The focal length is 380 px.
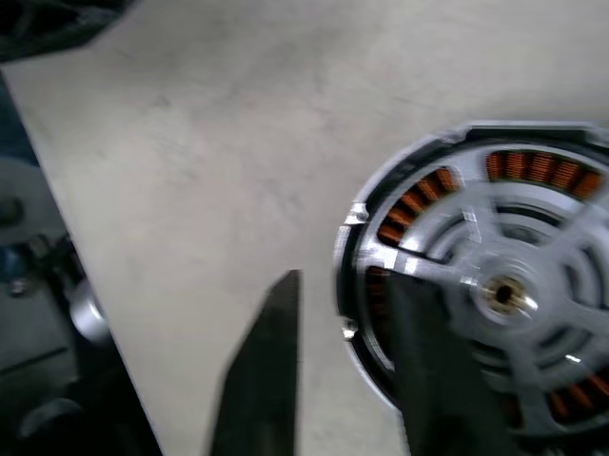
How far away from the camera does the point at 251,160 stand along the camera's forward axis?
0.154m

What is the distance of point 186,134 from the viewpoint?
0.166 m

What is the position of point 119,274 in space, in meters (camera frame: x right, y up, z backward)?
(-0.091, -0.024, -0.186)

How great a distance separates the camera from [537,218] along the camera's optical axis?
3.64 inches

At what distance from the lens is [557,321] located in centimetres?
8.9

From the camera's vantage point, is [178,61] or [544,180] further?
[178,61]

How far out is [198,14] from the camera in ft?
0.524

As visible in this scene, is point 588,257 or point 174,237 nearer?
point 588,257

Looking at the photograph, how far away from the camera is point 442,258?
0.102 metres

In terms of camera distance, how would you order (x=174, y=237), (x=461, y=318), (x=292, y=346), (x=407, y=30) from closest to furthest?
(x=292, y=346) → (x=461, y=318) → (x=407, y=30) → (x=174, y=237)

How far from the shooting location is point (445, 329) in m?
0.072

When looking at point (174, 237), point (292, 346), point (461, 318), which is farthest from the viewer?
point (174, 237)

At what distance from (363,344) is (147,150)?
0.438 ft

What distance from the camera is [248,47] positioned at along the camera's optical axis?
0.152 m

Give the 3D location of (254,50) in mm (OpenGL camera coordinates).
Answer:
(-19, 71, -151)

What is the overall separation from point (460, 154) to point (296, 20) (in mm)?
88

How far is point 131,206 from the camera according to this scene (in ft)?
0.589

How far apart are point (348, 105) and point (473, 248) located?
70 millimetres

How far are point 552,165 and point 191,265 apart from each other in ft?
0.452

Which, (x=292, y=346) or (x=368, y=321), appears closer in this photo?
(x=292, y=346)

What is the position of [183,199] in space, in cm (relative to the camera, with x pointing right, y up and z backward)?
(-5.3, 1.2, -16.8)

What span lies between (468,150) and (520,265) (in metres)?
0.032

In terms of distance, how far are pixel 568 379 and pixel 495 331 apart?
0.062ft
